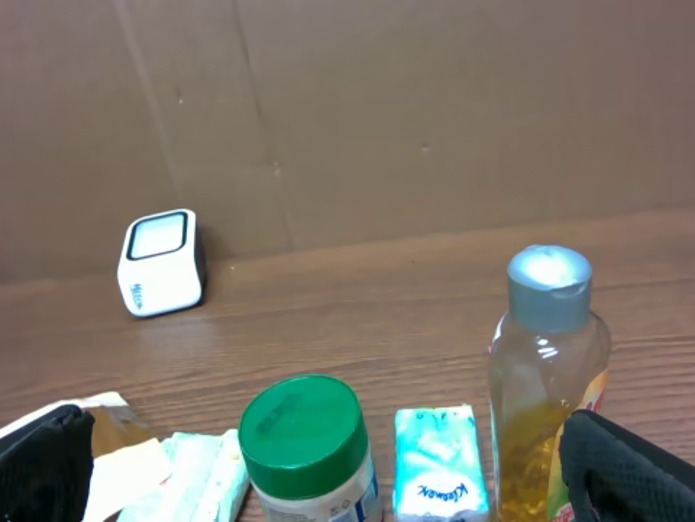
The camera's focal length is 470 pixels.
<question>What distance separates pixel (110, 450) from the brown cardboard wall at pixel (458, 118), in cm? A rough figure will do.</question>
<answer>48</answer>
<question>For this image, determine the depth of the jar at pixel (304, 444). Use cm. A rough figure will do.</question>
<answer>23</answer>
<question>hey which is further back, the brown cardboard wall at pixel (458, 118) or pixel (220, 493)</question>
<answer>brown cardboard wall at pixel (458, 118)</answer>
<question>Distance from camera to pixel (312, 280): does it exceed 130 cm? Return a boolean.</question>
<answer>False</answer>
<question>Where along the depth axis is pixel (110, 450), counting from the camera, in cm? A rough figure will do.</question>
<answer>32</answer>
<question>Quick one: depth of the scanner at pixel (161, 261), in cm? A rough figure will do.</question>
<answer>53</answer>
